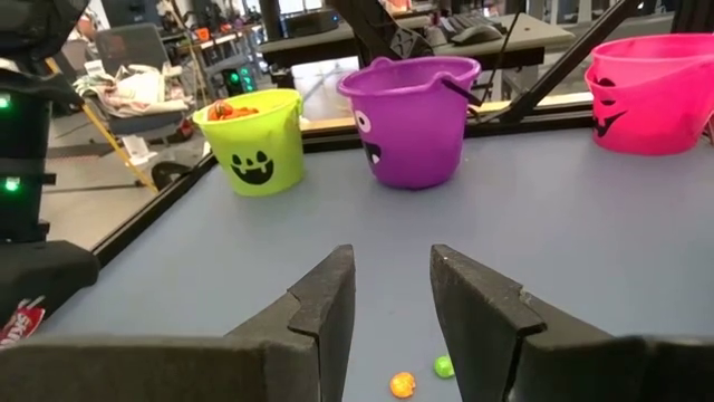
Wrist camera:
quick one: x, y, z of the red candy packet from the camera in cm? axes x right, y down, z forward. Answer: [-29.2, 10.6, 30.9]
